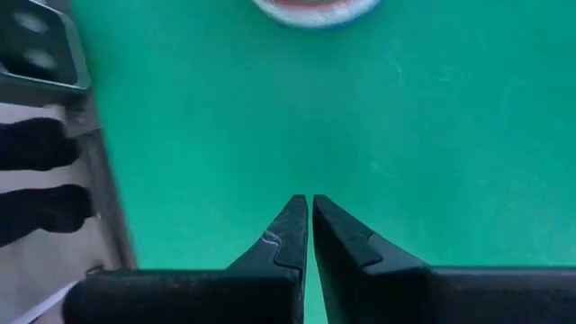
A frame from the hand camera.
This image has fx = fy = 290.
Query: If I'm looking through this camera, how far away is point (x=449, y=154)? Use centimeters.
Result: around 14 centimeters
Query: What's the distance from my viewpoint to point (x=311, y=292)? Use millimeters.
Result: around 155 millimeters
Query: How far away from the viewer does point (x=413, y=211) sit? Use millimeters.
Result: around 146 millimeters
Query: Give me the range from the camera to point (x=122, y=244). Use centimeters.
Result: around 17 centimeters
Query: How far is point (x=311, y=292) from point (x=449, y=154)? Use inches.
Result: around 4 inches
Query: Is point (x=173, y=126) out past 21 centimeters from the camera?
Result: no
